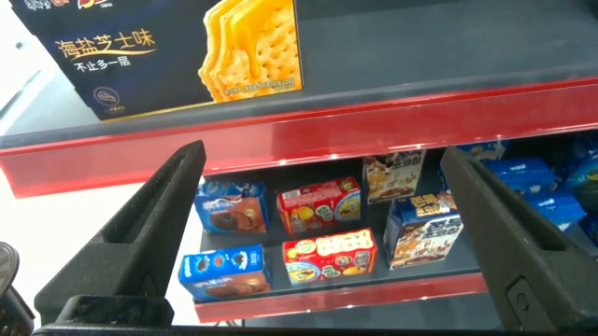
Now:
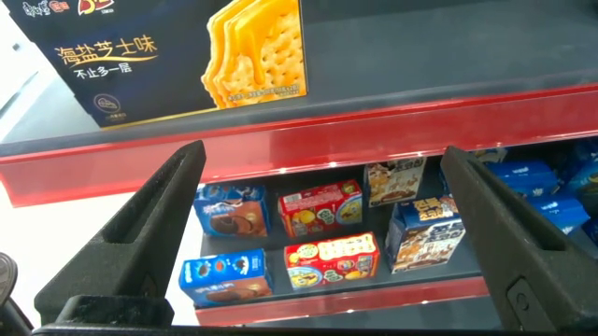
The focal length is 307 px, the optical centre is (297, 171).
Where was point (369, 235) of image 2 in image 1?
[367, 231]
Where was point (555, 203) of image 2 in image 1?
[552, 200]
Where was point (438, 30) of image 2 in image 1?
[433, 26]
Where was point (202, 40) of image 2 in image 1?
[198, 34]
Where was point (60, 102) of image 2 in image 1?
[60, 95]
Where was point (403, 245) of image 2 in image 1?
[400, 240]
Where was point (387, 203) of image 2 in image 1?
[385, 200]
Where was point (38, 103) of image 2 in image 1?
[40, 96]
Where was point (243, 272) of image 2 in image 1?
[242, 266]
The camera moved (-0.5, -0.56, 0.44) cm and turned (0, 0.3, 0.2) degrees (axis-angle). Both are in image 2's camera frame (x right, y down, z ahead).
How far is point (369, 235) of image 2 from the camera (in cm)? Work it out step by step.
Same point in image 1: (367, 231)
Lens distortion: small
Corrected for the turn = (367, 231) rotated by (0, -0.3, -0.2) degrees = (366, 231)
Shift in y = 231 - 235 = -4 px, too small to triangulate
Depth ≈ 47.8 cm
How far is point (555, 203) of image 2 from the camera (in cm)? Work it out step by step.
Same point in image 1: (552, 200)
Lens distortion: small
Corrected for the turn = (552, 200) rotated by (0, -0.3, -0.2) degrees = (549, 199)
Shift in x = 549 - 555 = -6 px, too small to triangulate
Depth ≈ 46.1 cm
